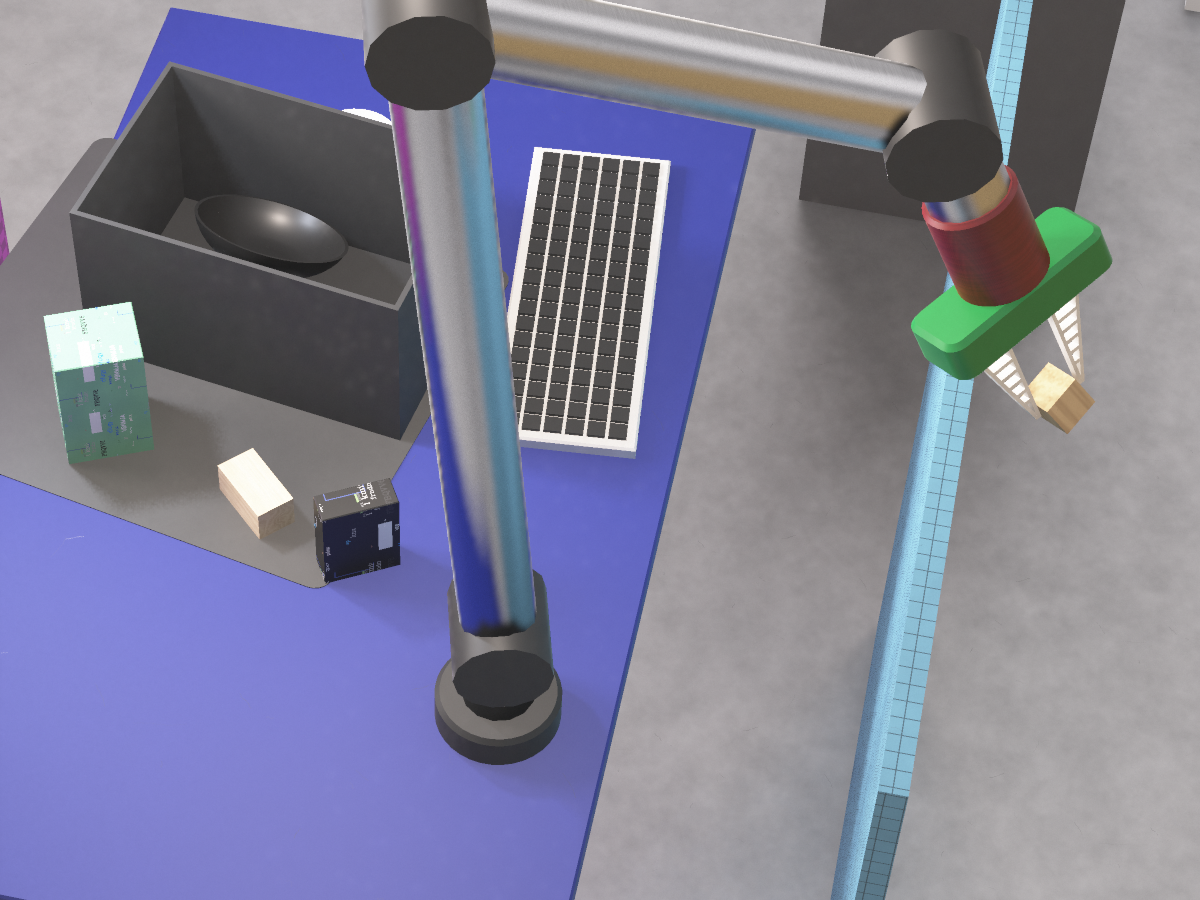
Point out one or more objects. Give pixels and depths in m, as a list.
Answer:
- block [256,493]: 2.480 m
- cube [1060,398]: 2.110 m

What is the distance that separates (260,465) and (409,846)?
1.251 feet

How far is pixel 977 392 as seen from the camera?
12.120 ft

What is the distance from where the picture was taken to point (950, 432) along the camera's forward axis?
82.28 inches

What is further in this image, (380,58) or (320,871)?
(320,871)

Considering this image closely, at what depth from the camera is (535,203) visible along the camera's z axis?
2730mm

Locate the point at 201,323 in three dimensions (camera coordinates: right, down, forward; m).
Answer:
(-0.345, -0.109, 2.538)

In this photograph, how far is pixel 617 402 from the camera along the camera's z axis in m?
2.582

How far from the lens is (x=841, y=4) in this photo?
11.861 feet

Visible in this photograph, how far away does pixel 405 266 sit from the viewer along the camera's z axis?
2691 mm

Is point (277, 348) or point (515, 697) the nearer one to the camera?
point (515, 697)

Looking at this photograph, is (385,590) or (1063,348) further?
(385,590)

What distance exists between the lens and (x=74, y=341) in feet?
8.064

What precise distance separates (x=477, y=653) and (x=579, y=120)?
2.458ft

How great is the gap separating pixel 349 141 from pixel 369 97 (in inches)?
9.67

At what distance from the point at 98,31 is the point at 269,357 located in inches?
64.16

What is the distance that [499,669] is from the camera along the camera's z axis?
226.6 cm

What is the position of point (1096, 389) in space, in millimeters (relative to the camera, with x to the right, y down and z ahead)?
(627, -76, 3706)
